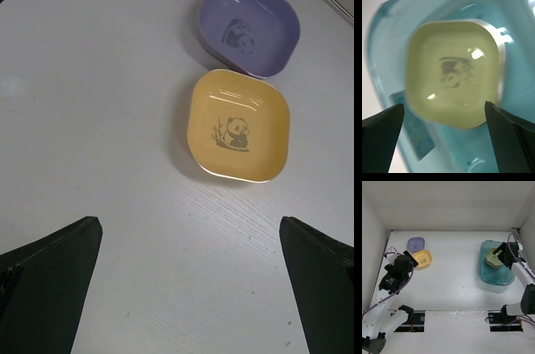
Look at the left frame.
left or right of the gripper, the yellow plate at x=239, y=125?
right
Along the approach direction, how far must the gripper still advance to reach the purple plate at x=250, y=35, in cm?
38.3 cm
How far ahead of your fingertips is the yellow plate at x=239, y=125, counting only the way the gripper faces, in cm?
25.6 cm
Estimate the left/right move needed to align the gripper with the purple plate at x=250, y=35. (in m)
0.081 m right
